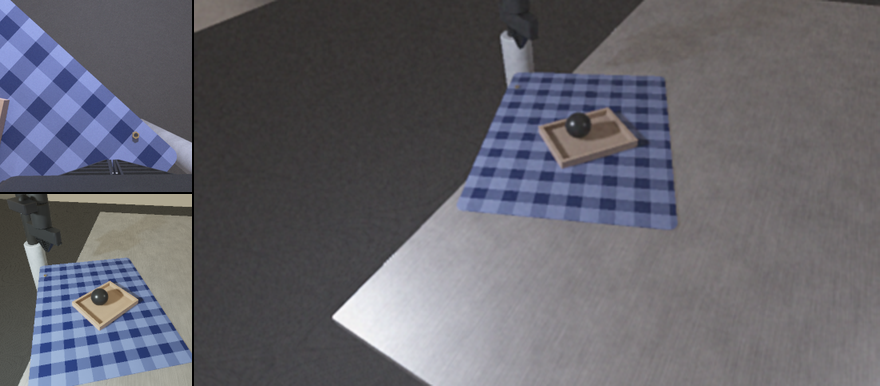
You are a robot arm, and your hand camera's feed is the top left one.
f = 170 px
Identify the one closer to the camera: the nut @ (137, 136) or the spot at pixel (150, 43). the nut @ (137, 136)
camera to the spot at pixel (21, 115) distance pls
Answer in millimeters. 259mm
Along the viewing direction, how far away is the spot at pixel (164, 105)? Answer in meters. 1.093m
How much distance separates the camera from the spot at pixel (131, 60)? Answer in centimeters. 108.9cm
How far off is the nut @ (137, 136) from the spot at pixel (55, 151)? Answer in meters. 0.128m
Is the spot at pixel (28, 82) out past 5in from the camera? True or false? true
